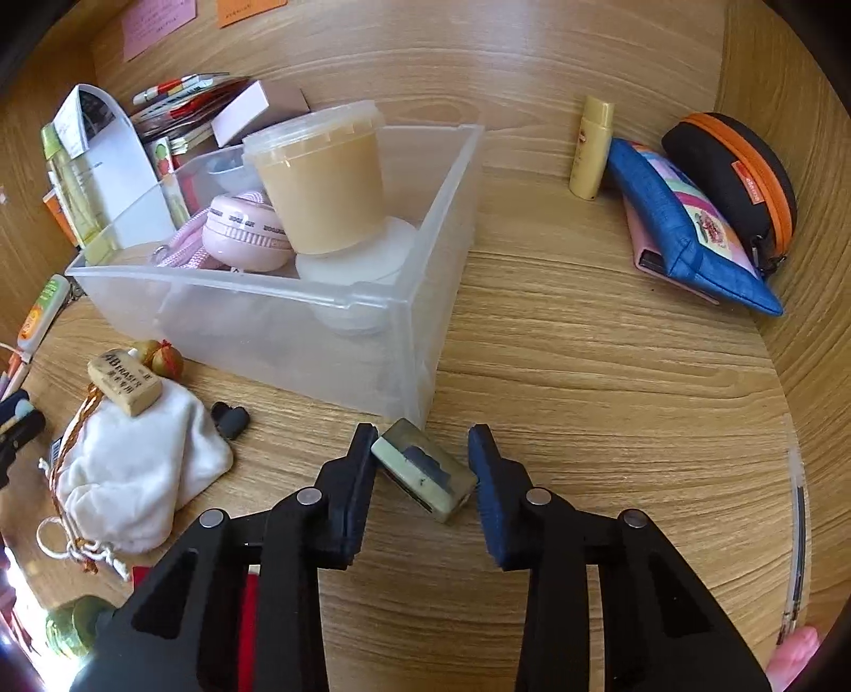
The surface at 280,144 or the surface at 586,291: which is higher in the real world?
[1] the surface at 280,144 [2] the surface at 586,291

1

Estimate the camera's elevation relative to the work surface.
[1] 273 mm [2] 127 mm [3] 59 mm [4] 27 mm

2

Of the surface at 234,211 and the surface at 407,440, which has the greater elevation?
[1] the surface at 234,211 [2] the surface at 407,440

1

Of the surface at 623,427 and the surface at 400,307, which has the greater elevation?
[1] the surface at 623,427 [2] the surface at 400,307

2

